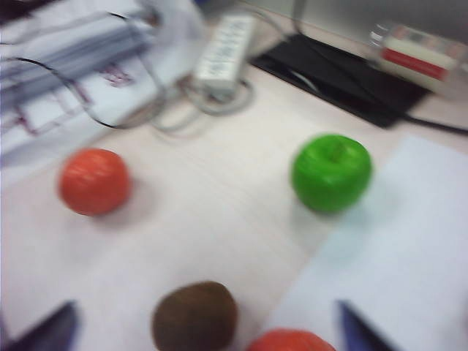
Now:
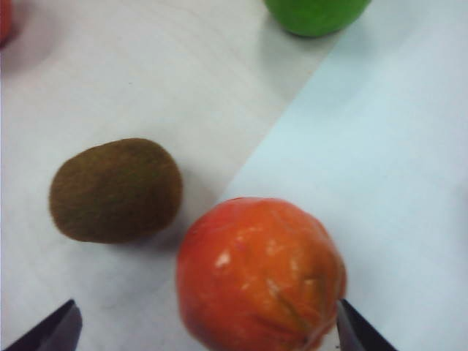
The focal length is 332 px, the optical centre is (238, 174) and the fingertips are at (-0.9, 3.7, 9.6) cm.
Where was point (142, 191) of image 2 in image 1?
[214, 320]
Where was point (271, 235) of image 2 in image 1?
out of view
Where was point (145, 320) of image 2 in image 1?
out of view
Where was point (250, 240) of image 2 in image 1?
out of view
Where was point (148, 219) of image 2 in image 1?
[217, 340]
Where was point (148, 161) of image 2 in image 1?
[219, 300]
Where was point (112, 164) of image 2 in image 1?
[198, 301]
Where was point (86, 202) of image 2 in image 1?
[179, 326]
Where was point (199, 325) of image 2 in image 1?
out of view
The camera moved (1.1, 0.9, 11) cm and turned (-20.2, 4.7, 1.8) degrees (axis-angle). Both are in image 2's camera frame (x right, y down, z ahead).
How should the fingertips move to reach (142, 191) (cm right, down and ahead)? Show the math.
In image 1: (214, 320)
Lens distortion: small
Corrected for the turn = (214, 320) rotated by (20.2, -4.7, -1.8) degrees = (192, 196)
Shift in x = 192 - 142 = 50 px
Pixels from centre = 192 - 238 = -46 px
Depth = (focal length * move right - pixels from centre * move ahead) / shift = (332 * 1.1 - (-46) * 11) / 50 = (365.2 - (-506)) / 50 = 871.2 / 50 = 17.4 cm
Right of the camera = (x - centre x) * depth / focal length = (142 - 238) * 17.4 / 332 = -5.0 cm
Down from the camera = (y - centre y) * depth / focal length = (191 - 174) * 17.4 / 332 = 0.9 cm
From the fingertips = (right, down, depth) - fingertips = (-5.0, 0.9, 17.4) - (-0.9, 3.7, 9.6) = (-4.1, -2.8, 7.8) cm
Would closing now pinch that exact spot? no
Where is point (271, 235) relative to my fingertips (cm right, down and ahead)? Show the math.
In image 1: out of view, so can't triangulate
Estimated depth: about 13.0 cm
Right of the camera = (x - centre x) * depth / focal length = (271 - 238) * 13.0 / 332 = 1.3 cm
Down from the camera = (y - centre y) * depth / focal length = (235 - 174) * 13.0 / 332 = 2.4 cm
From the fingertips = (right, down, depth) - fingertips = (1.3, 2.4, 13.0) - (-0.9, 3.7, 9.6) = (2.2, -1.3, 3.4) cm
Would closing now pinch that exact spot? no
